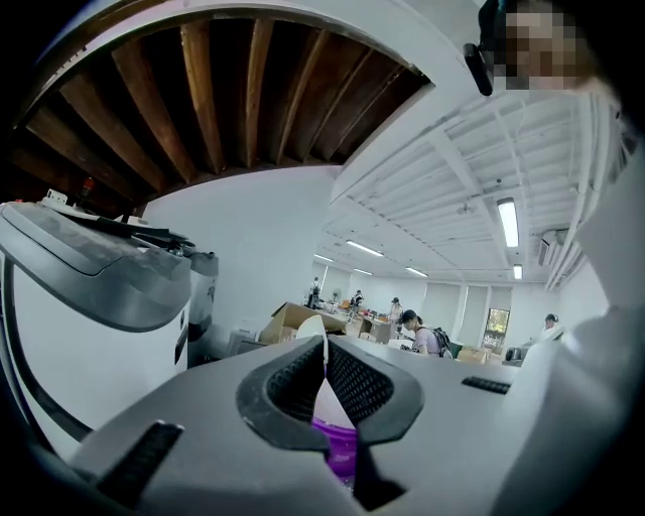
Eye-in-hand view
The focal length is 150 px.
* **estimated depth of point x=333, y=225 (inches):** 144.7
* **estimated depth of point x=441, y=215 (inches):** 80.4
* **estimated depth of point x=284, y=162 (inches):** 53.5
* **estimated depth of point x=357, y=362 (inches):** 2.9
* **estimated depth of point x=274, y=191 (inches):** 53.4
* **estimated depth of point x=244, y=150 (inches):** 38.6
